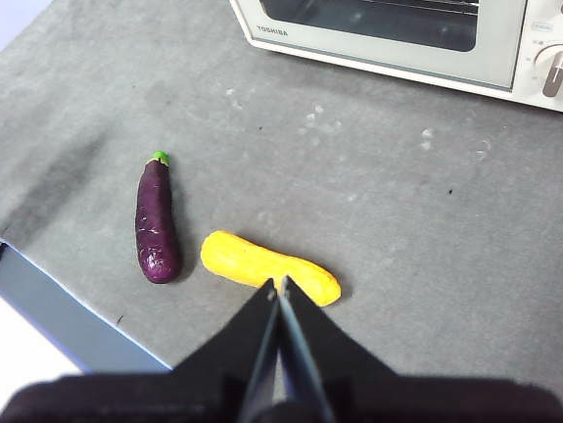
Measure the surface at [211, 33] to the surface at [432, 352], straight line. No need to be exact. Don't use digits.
four hundred ninety-five millimetres
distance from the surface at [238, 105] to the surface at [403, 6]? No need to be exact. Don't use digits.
two hundred twenty-five millimetres
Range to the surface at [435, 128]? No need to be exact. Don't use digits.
four hundred thirty-three millimetres
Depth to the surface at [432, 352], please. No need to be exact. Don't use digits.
three hundred thirty-nine millimetres
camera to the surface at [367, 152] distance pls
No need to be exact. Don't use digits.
four hundred forty-three millimetres
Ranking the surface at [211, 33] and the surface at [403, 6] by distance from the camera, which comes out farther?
the surface at [211, 33]
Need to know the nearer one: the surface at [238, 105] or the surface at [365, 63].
the surface at [365, 63]
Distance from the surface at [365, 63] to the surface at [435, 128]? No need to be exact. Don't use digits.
ninety-eight millimetres
